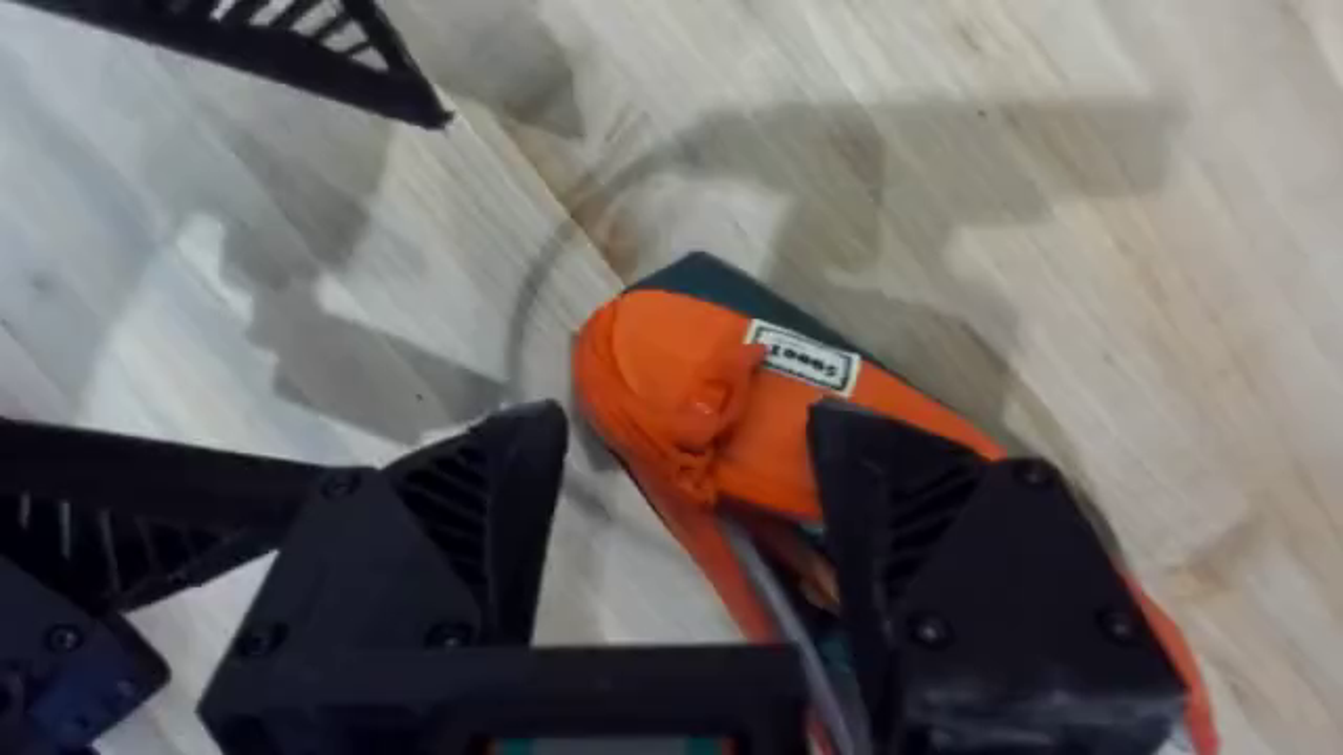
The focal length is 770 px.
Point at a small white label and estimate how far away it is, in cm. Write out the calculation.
Pixel: (800, 357)
Edges: (745, 337), (858, 377)
Size in the image = sqrt((858 - 745)^2 + (377 - 337)^2) = 120 px
Real size: about 3.8 cm
Depth = focal length * real size / size in the image = 770 * 3.8 / 120 = 24.4 cm
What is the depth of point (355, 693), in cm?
9.8
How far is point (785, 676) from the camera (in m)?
0.100
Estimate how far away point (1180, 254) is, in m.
0.262
